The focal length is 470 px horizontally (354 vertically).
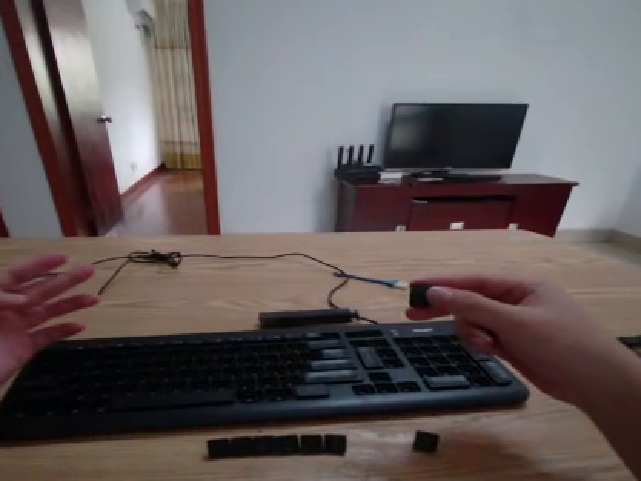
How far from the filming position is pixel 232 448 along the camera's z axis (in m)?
0.302

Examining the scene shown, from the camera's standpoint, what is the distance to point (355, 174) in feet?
8.527

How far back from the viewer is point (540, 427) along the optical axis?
354 millimetres

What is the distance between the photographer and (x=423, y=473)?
0.296 meters

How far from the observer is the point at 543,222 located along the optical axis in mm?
2655

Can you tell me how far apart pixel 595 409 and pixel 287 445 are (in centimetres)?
19.3

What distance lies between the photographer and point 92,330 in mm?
476

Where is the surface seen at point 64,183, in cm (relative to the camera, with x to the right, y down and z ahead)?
(-142.7, -41.4, 259.6)

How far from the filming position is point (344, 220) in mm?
2707

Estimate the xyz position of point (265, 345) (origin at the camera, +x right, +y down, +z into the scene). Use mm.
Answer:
(-52, 130, 428)

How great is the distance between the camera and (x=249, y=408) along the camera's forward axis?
34.6 cm

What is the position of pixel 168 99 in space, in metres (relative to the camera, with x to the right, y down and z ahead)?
(-1.827, -2.152, 5.875)

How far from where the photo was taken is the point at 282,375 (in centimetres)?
38.6
